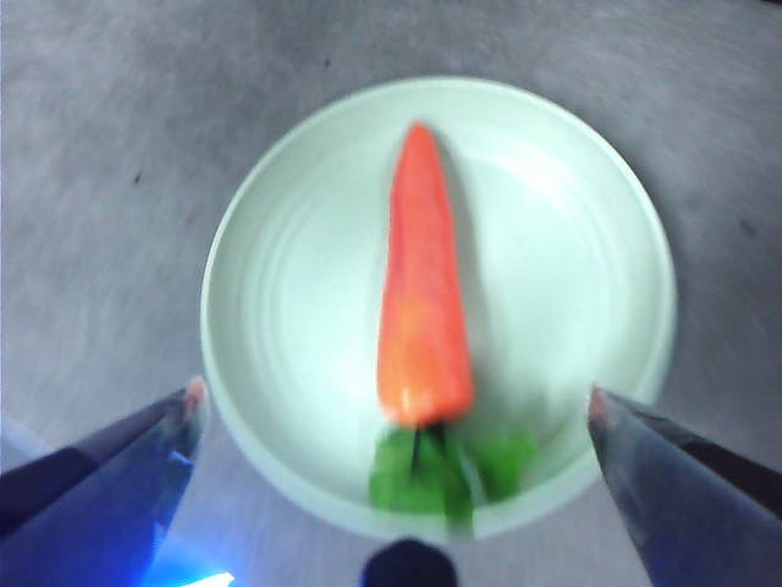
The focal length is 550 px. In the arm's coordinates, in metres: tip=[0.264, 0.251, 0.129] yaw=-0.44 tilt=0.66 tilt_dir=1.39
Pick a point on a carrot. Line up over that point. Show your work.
Carrot: at (424, 376)
Where the gripper would land: (449, 418)
Offset right in the image ≈ -0.005 m
Offset up in the image ≈ 0.014 m
Image right, in the arm's axes = (cos(yaw), sin(yaw)) = (cos(-0.44), sin(-0.44)) = (0.905, -0.426)
Image up, in the arm's axes = (-sin(yaw), cos(yaw)) = (0.426, 0.905)
Move = offset right × image right + offset up × image up = -0.005 × (0.905, -0.426) + 0.014 × (0.426, 0.905) = (0.001, 0.015) m
Goal = tip + move = (0.264, 0.251) + (0.001, 0.015) = (0.265, 0.266) m
Length of the move = √(0.001² + 0.015²) = 0.015 m
Lined up before moving (within 0.02 m)? 0.015 < 0.02, so yes
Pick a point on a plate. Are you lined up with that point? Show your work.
Plate: at (566, 268)
Where the gripper would land: (449, 418)
Offset right in the image ≈ 0.053 m
Offset up in the image ≈ 0.065 m
Image right, in the arm's axes = (cos(yaw), sin(yaw)) = (cos(-0.44), sin(-0.44)) = (0.905, -0.426)
Image up, in the arm's axes = (-sin(yaw), cos(yaw)) = (0.426, 0.905)
Move = offset right × image right + offset up × image up = 0.053 × (0.905, -0.426) + 0.065 × (0.426, 0.905) = (0.076, 0.036) m
Goal = tip + move = (0.264, 0.251) + (0.076, 0.036) = (0.340, 0.287) m
Length of the move = √(0.076² + 0.036²) = 0.084 m
Lined up (within 0.02 m)? 0.084 ≥ 0.02, so no
